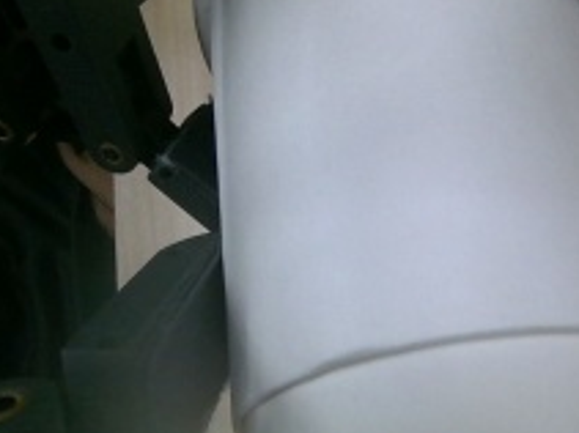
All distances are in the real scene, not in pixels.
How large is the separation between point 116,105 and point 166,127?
0.47 inches

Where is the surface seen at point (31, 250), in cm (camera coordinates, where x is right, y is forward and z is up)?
(-12.0, 30.4, -1.7)

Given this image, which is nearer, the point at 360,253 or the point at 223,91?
the point at 360,253

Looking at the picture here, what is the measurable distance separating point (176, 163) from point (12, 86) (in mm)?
31

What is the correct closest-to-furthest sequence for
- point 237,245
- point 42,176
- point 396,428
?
1. point 396,428
2. point 237,245
3. point 42,176

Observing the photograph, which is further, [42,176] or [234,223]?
[42,176]

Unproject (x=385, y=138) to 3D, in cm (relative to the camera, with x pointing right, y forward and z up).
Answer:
(1.1, 6.5, 0.9)

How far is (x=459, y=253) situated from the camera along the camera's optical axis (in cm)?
5.9

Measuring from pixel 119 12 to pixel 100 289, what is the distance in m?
0.21

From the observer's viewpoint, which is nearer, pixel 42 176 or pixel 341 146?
pixel 341 146

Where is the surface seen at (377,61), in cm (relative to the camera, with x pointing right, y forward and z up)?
(1.0, 6.8, 1.8)

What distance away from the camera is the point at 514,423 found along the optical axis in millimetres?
52

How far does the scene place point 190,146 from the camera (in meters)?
0.12

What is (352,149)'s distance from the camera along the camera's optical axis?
66 millimetres

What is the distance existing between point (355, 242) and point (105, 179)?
0.29 meters

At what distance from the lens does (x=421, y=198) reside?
0.06 m

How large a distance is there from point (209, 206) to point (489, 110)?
0.07 metres

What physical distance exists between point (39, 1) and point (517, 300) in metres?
0.09

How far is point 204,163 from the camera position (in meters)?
0.12

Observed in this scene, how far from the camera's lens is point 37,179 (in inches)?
13.15

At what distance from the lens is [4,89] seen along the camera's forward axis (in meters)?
0.12

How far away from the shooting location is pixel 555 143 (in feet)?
0.21

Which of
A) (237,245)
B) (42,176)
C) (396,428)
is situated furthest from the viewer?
(42,176)
